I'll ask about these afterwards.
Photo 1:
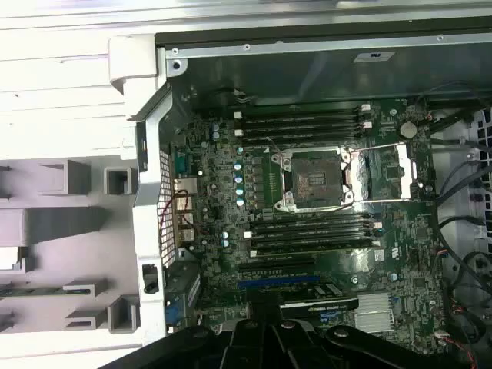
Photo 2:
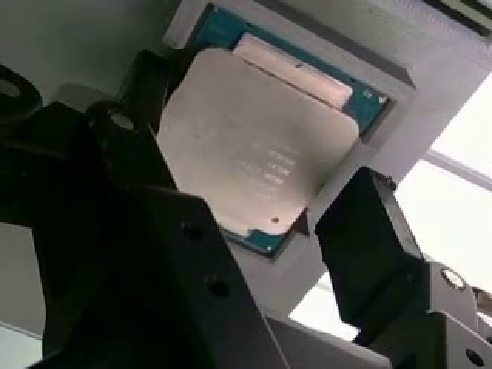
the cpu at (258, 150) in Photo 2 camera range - 146 millimeters
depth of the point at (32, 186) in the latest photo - 103 millimeters
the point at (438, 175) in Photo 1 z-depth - 377 millimeters
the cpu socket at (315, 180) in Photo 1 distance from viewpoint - 359 millimeters
